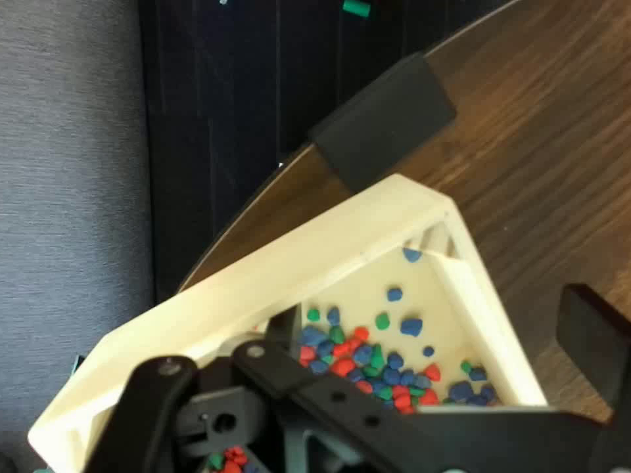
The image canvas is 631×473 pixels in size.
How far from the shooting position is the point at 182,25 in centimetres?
113.6

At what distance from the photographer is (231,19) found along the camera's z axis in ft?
3.733

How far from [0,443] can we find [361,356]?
38.13 inches

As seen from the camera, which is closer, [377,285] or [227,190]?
[377,285]

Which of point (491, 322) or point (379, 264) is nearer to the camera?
point (491, 322)

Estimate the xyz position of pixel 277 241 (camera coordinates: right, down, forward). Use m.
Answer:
(-0.014, 0.002, 0.182)

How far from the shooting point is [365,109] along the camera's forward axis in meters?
0.178

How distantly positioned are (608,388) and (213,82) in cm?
116.6

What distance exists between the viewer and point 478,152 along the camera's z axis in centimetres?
18.8

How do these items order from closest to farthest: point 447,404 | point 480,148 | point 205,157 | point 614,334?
point 614,334 → point 480,148 → point 447,404 → point 205,157

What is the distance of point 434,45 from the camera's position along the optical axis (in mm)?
179

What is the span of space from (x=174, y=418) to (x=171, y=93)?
3.867 ft

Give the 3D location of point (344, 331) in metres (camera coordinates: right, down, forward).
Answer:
(0.012, 0.039, 0.197)

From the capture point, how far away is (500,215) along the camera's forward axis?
0.639 feet

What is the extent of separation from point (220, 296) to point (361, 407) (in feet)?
0.268

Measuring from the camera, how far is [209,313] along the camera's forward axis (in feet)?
0.486

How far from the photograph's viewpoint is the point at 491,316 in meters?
0.137

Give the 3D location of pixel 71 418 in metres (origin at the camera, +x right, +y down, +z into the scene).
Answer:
(-0.066, 0.049, 0.134)

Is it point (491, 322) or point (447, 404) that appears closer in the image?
point (491, 322)

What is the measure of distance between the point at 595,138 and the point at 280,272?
5.53 inches

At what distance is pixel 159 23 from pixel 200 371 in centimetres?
118.8

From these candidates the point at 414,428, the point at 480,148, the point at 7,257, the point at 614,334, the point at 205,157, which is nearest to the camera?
the point at 414,428

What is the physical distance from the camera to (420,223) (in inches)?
5.08
